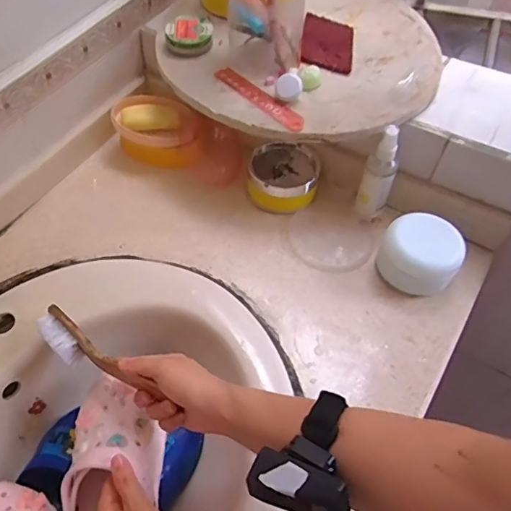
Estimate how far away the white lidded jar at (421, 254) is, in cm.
61.1
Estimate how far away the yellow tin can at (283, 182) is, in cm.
70.7
